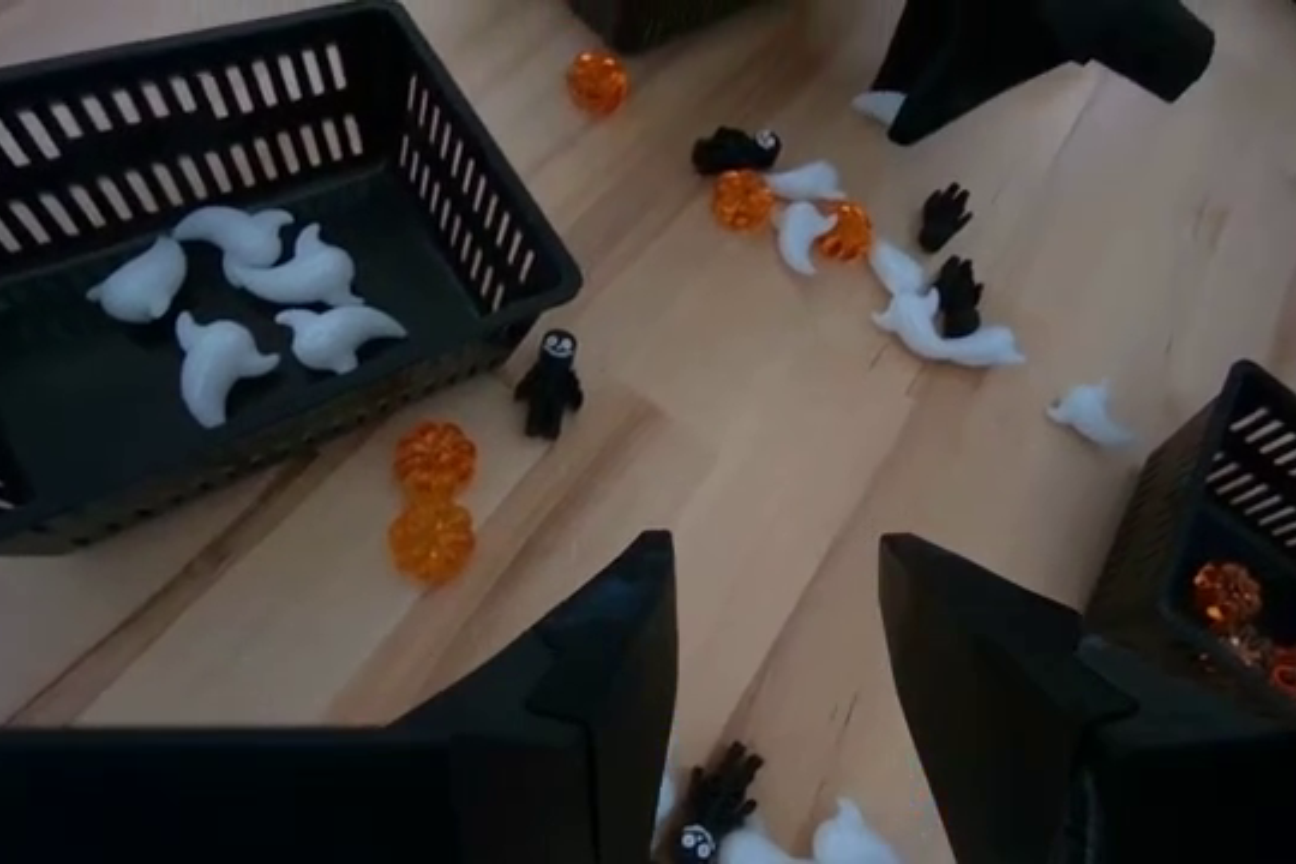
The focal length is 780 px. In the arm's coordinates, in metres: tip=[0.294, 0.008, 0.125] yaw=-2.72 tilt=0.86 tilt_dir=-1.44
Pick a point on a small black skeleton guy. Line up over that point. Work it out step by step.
Small black skeleton guy: at (550, 382)
Spot straight below the gripper: (618, 703)
Gap right in the image ≈ -0.029 m
Gap up in the image ≈ 0.093 m
Image right, in the arm's axes = (cos(yaw), sin(yaw)) = (cos(-2.72), sin(-2.72)) = (-0.912, -0.409)
Image up, in the arm's axes = (-sin(yaw), cos(yaw)) = (0.409, -0.912)
Move = gap right · image right + gap up · image up = -0.029 · (-0.912, -0.409) + 0.093 · (0.409, -0.912) = (0.064, -0.073) m
Goal = tip + move = (0.294, 0.008) + (0.064, -0.073) = (0.358, -0.065) m
Length of the move = √(0.064² + (-0.073)²) = 0.097 m
Lined up already (within 0.02 m)? 0.097 ≥ 0.02, so no
